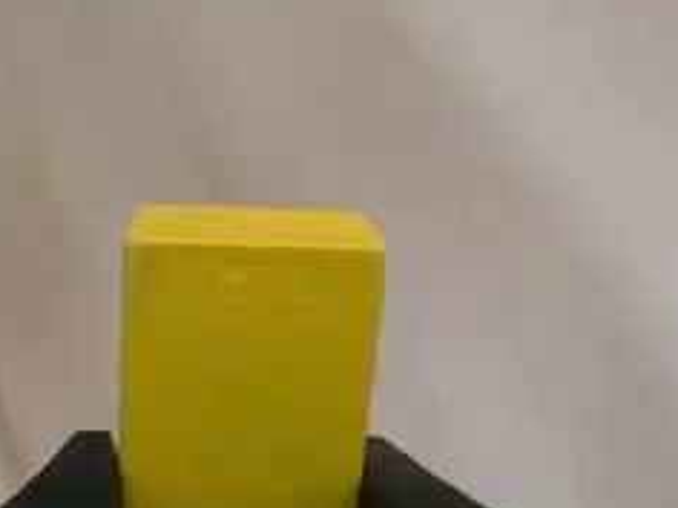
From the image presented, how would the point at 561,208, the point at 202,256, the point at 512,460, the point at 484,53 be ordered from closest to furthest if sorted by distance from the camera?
the point at 202,256 → the point at 512,460 → the point at 561,208 → the point at 484,53

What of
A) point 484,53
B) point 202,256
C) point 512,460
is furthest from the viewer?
point 484,53

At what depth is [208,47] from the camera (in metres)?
0.31

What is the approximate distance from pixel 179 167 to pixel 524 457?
135 millimetres

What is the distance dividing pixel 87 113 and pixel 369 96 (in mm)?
94

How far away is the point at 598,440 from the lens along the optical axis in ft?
0.83

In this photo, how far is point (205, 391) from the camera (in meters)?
0.08

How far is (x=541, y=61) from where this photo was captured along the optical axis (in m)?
0.29

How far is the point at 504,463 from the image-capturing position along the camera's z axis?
0.830 feet

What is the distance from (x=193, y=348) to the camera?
0.08 meters

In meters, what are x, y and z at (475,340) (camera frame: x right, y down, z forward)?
(0.036, 0.024, 0.266)

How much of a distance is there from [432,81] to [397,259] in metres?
0.06

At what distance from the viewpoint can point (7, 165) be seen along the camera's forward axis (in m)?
0.30

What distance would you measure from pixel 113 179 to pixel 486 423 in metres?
0.14

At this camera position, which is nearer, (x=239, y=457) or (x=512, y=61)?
(x=239, y=457)

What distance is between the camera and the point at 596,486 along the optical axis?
249 mm

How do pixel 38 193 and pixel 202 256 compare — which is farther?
pixel 38 193

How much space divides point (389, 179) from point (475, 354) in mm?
58

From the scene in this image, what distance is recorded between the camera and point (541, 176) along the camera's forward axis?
0.28 m

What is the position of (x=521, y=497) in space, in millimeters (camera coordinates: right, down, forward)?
(46, 63, 249)

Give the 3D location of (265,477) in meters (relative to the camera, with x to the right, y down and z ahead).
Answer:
(-0.007, 0.021, 0.087)

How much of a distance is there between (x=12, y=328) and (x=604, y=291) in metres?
0.17

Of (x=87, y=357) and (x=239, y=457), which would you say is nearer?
(x=239, y=457)
